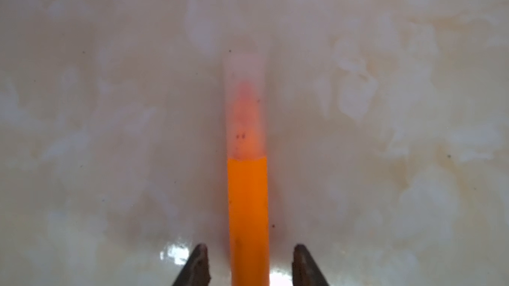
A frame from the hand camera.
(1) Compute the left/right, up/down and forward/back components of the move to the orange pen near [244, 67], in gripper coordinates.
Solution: Left: 0.001 meters, then up: 0.058 meters, then forward: 0.037 meters
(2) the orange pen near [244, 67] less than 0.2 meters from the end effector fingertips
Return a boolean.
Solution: True
